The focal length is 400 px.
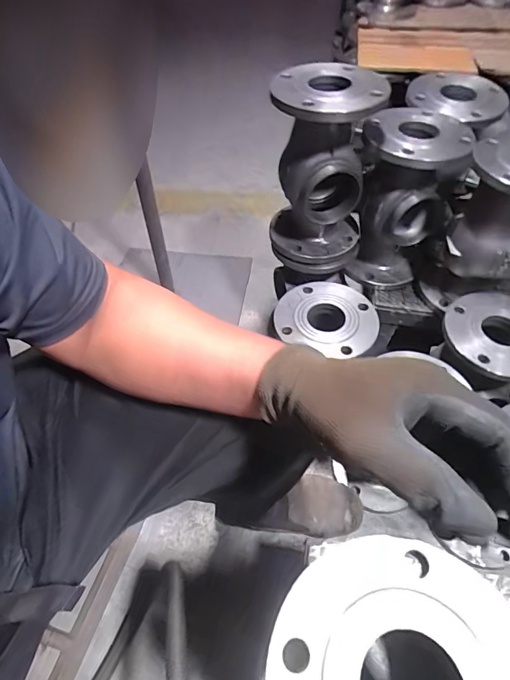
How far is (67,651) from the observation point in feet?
2.045

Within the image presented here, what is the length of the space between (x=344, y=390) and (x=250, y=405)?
8.0cm

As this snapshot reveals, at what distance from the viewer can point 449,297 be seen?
784 millimetres

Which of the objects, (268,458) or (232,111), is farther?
(232,111)

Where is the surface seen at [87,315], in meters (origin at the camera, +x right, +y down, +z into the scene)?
(-0.139, -0.021, 0.336)

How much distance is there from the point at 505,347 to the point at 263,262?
0.660m

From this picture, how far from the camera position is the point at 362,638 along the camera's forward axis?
0.262m

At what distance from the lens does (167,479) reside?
376 millimetres

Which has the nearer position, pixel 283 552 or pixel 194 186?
pixel 283 552

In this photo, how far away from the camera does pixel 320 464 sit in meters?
0.813

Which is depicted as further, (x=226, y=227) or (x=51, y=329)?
(x=226, y=227)

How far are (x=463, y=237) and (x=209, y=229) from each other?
2.486 ft

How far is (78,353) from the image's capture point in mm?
356

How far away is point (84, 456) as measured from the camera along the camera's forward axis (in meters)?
0.413

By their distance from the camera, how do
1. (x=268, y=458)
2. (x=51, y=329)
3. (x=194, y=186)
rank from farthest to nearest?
(x=194, y=186)
(x=268, y=458)
(x=51, y=329)

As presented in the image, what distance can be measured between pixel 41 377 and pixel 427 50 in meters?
1.262

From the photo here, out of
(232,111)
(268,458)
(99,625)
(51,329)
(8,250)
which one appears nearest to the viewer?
(8,250)

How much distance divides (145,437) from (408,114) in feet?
2.276

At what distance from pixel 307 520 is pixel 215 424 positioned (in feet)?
1.477

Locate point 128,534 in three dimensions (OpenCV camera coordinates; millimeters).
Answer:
(-235, 362, 751)

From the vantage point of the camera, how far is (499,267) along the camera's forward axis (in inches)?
27.00

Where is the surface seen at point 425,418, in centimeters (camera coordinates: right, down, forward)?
(9.9, 4.6, 23.5)

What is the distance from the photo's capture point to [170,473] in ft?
1.221
